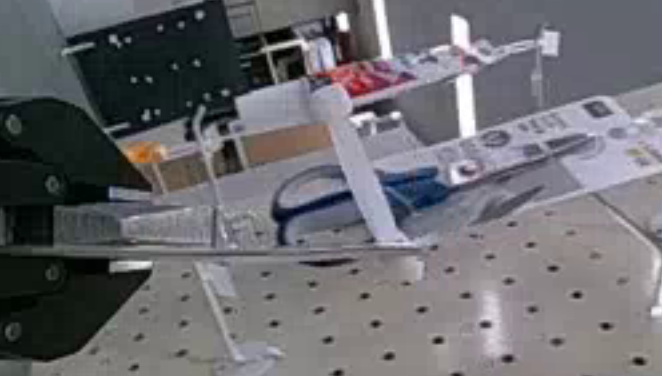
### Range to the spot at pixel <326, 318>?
The camera is 35.2 centimetres from the spot at pixel <326, 318>.

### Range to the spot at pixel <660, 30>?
The camera is 211.9 centimetres from the spot at pixel <660, 30>.

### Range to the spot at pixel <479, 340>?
The camera is 30.7 centimetres from the spot at pixel <479, 340>.

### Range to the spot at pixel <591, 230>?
The camera is 37.1 centimetres from the spot at pixel <591, 230>.

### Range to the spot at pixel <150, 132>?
The camera is 454.7 centimetres from the spot at pixel <150, 132>.

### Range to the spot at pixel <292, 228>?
The camera is 28.2 centimetres from the spot at pixel <292, 228>.

